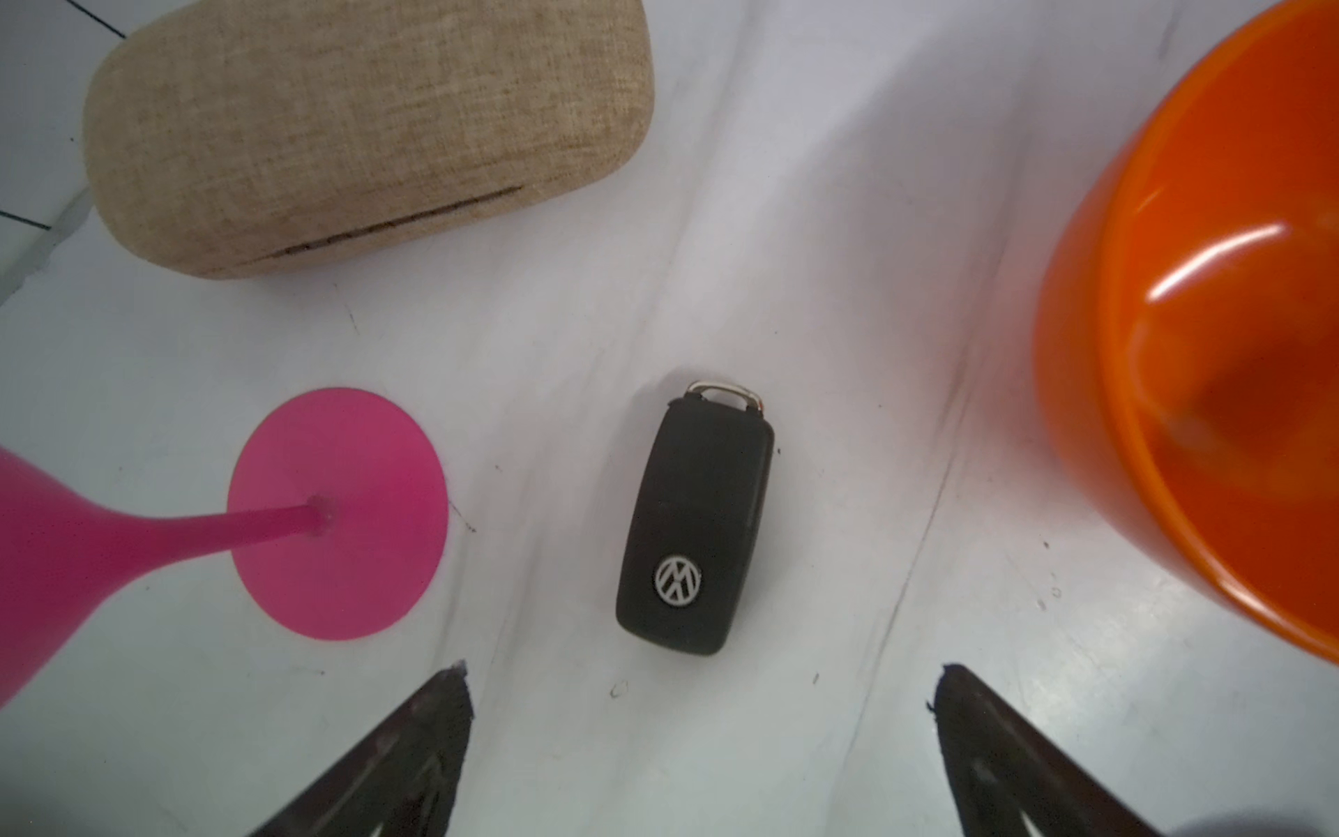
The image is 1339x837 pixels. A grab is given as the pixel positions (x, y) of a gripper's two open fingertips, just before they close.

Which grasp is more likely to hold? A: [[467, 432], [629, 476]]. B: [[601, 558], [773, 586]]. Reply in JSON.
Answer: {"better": "B", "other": "misses"}

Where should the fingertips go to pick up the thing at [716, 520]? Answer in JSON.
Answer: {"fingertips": [[605, 478], [794, 538]]}

